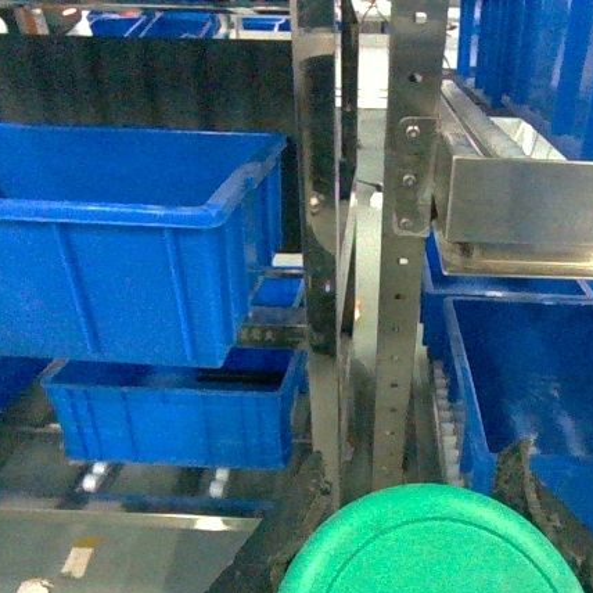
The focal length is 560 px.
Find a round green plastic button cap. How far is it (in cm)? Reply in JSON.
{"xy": [426, 574], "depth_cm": 7.0}
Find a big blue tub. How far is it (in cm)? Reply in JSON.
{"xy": [81, 243], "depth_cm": 46.5}
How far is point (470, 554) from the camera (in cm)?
7.0
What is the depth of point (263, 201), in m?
0.650
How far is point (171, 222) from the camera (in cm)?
44.9
